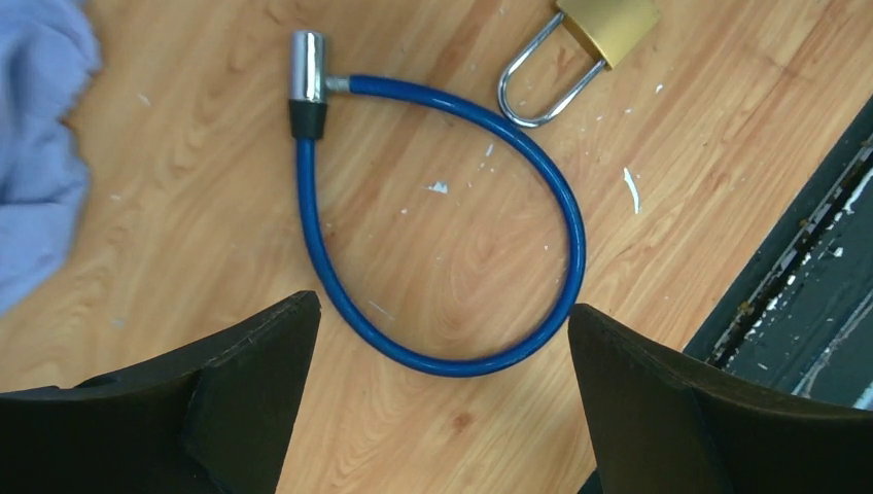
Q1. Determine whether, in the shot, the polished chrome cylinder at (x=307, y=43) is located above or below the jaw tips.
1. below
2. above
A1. 2

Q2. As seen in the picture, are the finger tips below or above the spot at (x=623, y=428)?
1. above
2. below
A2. 1

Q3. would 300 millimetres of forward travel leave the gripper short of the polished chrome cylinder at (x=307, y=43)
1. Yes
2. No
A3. 2

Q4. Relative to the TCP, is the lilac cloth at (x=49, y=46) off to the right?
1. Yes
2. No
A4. 2

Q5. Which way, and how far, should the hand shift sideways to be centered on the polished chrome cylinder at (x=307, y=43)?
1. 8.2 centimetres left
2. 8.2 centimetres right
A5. 1

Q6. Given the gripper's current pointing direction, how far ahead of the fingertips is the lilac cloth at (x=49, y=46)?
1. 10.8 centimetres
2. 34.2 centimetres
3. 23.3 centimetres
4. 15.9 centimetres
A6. 4

